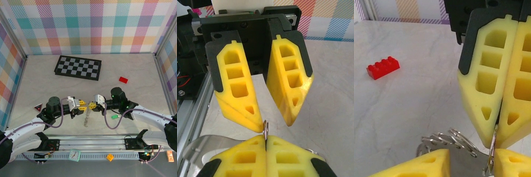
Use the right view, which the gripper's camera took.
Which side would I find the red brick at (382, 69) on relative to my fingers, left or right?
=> Left.
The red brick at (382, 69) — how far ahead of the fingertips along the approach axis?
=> 35.9 cm.
